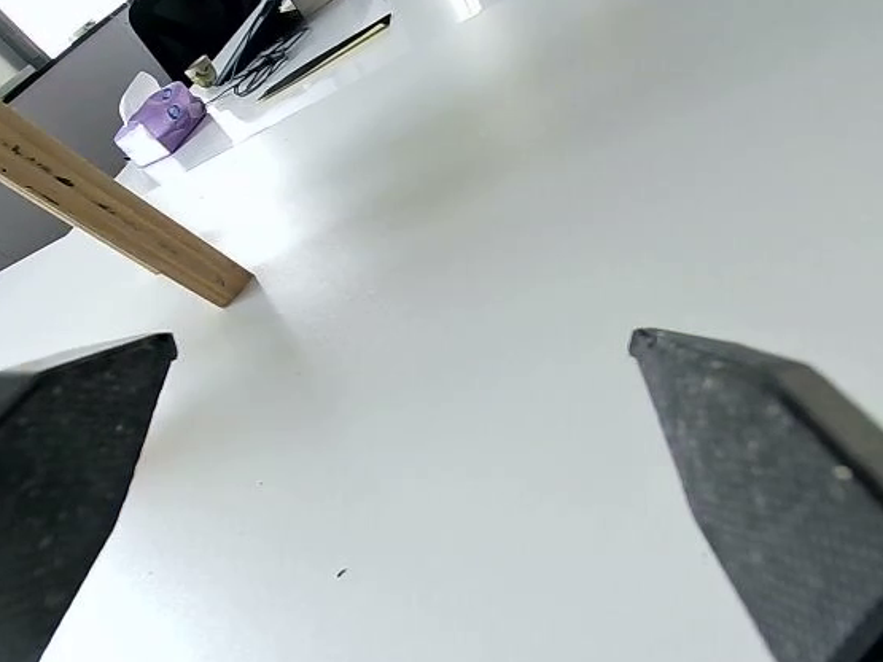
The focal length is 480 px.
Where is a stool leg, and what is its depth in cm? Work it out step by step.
Pixel: (78, 209)
Edge pixels: (54, 214), (90, 163)
Span in pixels = √((90 - 54)² + (214 - 163)²) = 62 px
Real span ≈ 3.5 cm
Distance from the camera = focal length · real span / span in pixels = 480 · 3.5 / 62 = 27.1 cm
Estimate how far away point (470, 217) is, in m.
0.28
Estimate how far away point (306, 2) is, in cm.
82.6
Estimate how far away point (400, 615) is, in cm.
16.1
